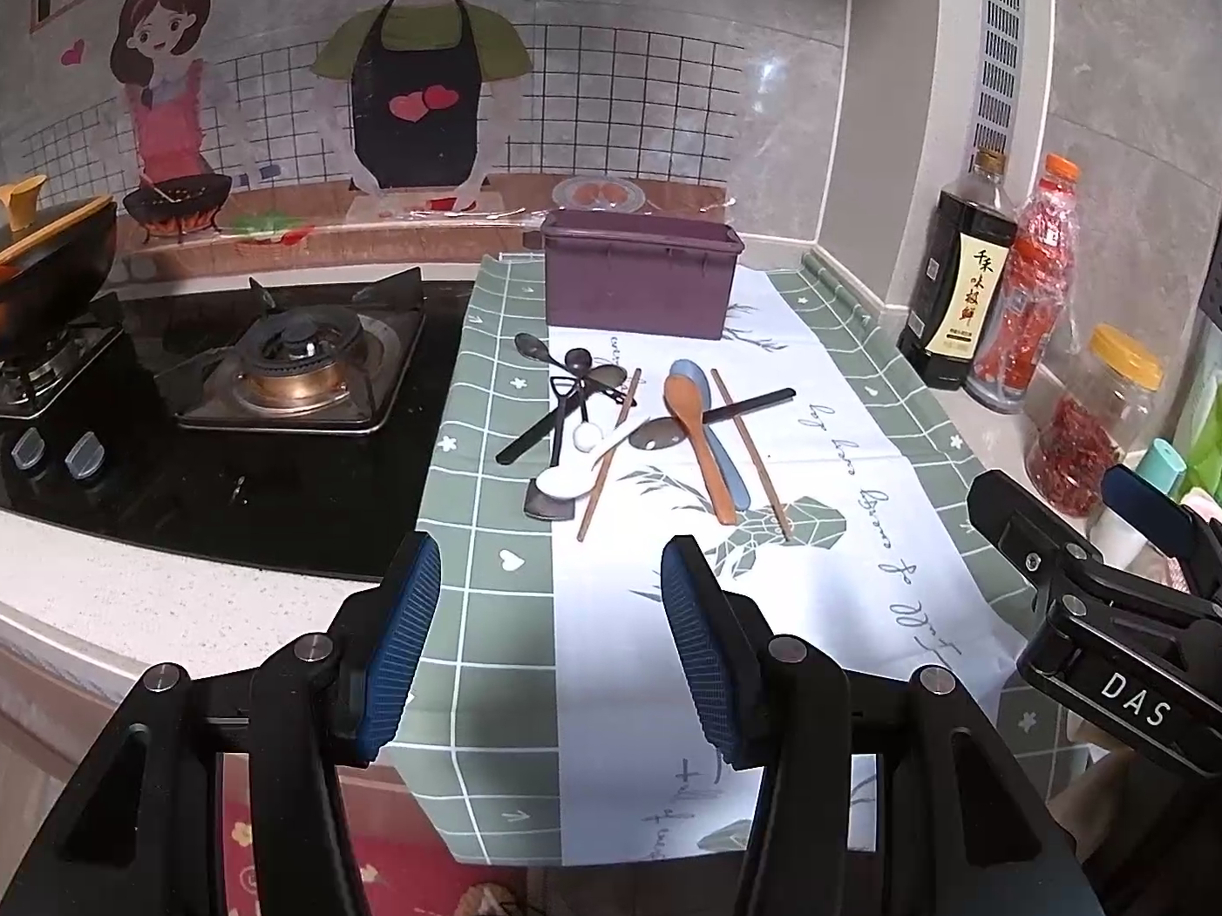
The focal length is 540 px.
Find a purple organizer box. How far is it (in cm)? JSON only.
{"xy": [659, 274], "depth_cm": 49.7}
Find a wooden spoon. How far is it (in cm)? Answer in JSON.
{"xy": [683, 400], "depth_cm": 41.8}
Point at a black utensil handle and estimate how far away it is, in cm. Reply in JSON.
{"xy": [727, 412], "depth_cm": 42.5}
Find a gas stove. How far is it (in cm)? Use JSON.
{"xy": [267, 428], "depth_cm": 38.7}
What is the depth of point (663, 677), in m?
0.24
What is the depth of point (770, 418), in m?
0.43
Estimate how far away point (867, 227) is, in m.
0.54
